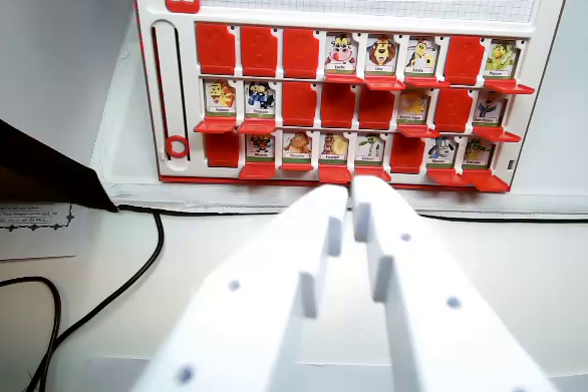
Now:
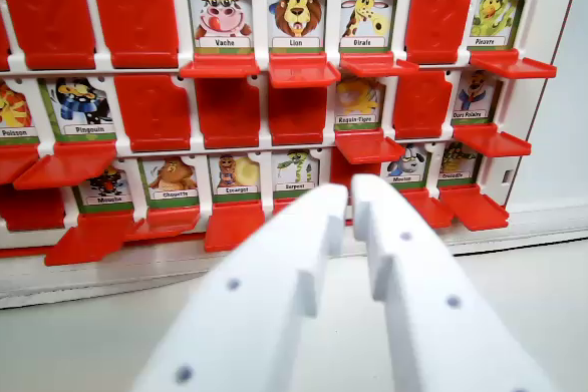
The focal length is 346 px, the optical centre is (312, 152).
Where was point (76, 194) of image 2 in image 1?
[245, 149]
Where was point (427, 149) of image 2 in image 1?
[456, 141]
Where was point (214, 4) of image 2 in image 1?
[337, 46]
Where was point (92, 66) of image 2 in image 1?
[273, 75]
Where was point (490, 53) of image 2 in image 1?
[497, 80]
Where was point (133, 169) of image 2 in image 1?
[280, 136]
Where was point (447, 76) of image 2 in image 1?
[469, 93]
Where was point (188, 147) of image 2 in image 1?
[312, 125]
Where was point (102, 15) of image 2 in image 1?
[284, 50]
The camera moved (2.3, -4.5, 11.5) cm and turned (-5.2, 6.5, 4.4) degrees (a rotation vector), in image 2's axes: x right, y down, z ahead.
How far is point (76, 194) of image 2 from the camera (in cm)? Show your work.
Match in image 1: (245, 149)
Lens distortion: small
Corrected for the turn = (245, 149) rotated by (5.2, -6.5, -4.4) degrees = (202, 124)
Disparity in x = 202 - 76 = 126 px
Pixels from centre = 202 - 312 = -110 px
Depth = (focal length × move right - pixels from centre × move ahead) / disparity = (346 × 2.3 - (-110) × 11.5) / 126 = (795.8 - (-1265)) / 126 = 2060.8 / 126 = 16.4 cm
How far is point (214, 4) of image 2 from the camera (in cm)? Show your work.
Match in image 1: (337, 46)
Lens distortion: small
Corrected for the turn = (337, 46) rotated by (5.2, -6.5, -4.4) degrees = (288, 10)
Disparity in x = 288 - 214 = 74 px
Pixels from centre = 288 - 312 = -24 px
Depth = (focal length × move right - pixels from centre × move ahead) / disparity = (346 × 2.3 - (-24) × 11.5) / 74 = (795.8 - (-276)) / 74 = 1071.8 / 74 = 14.5 cm
